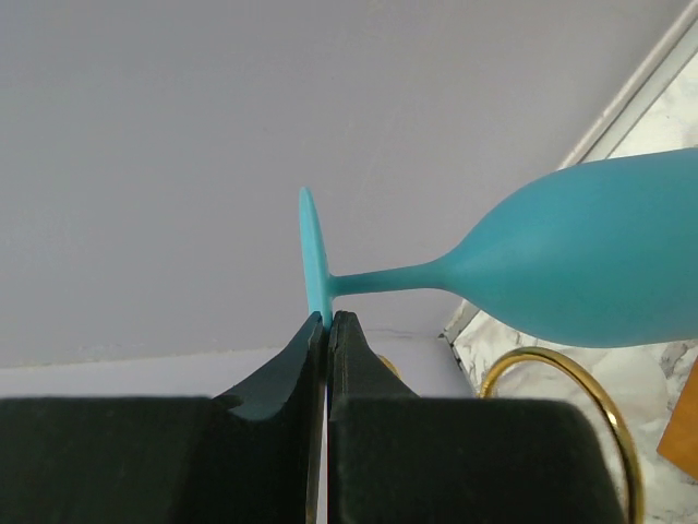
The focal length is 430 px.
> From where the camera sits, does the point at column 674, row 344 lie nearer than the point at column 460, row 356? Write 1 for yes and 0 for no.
1
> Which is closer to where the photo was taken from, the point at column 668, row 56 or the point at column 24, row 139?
The point at column 24, row 139.
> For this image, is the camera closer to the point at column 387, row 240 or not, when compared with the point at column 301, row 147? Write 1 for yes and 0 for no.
0
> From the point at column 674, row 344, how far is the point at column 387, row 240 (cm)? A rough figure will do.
31 cm.
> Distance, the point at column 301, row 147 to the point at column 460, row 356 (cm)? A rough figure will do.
43 cm.
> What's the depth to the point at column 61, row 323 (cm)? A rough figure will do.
48 cm.
